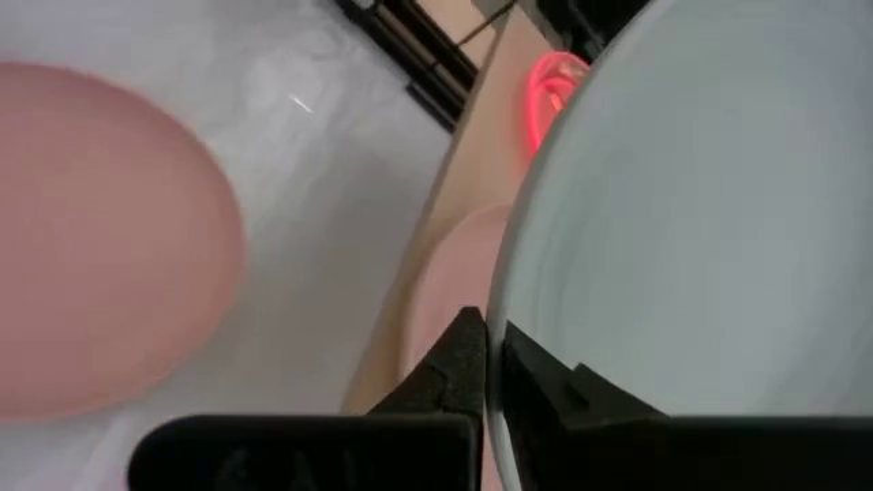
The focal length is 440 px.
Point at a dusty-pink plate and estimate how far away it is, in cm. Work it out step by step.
Pixel: (123, 227)
Edge pixels: (122, 90), (122, 400)
Size in pixels = 400 − 90 = 310 px
True size ≈ 18.0 cm
Distance = focal length × true size / size in pixels = 440 × 18.0 / 310 = 25.5 cm
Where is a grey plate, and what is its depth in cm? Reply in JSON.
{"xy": [684, 278], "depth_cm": 13.8}
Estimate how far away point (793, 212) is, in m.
0.146
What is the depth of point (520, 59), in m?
0.338
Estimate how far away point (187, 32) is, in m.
0.320
